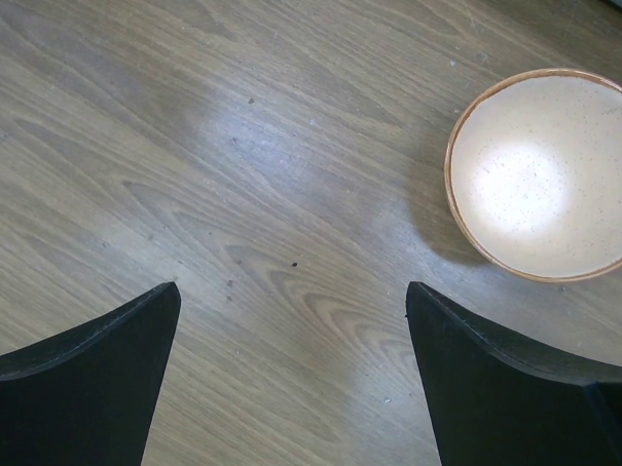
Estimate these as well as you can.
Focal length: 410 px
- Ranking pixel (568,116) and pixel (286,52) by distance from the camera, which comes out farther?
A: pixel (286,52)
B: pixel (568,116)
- A
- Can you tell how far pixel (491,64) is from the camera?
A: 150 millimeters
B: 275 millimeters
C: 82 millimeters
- B
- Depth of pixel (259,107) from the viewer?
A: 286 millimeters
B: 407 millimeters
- A
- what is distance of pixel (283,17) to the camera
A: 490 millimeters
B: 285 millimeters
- B
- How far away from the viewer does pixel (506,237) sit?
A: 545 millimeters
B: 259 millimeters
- B
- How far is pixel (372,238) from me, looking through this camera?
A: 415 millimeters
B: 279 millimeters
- B
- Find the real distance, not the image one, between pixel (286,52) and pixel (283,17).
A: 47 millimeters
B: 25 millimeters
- B
